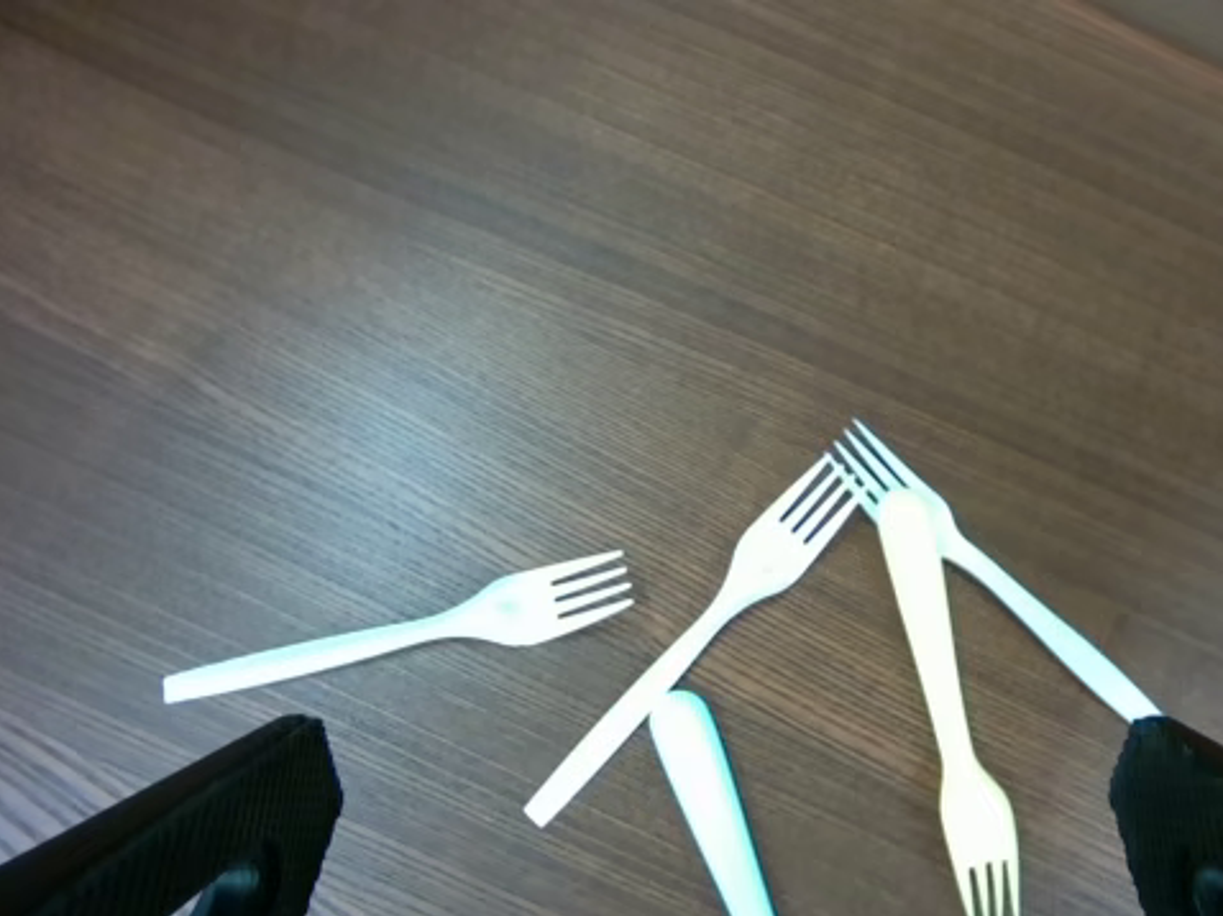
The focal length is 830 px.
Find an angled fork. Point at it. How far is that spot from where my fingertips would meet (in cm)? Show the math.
Where the fingertips would meet: pixel (724, 756), depth ≈ 9.5 cm
Angled fork: pixel (536, 605), depth ≈ 30.9 cm
Forward = object depth - fingertip depth = 30.9 - 9.5 = 21.4 cm
Right of the fingertips ≈ -7.2 cm
Down from the fingertips ≈ 1.9 cm
Straight-line distance = √(forward² + right² + down²) = √(21.4² + (-7.2)² + 1.9²) = 22.7 cm
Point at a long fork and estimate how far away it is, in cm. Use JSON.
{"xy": [791, 533], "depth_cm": 32.7}
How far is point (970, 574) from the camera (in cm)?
32.9
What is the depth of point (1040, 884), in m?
0.30
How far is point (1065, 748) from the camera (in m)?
0.32
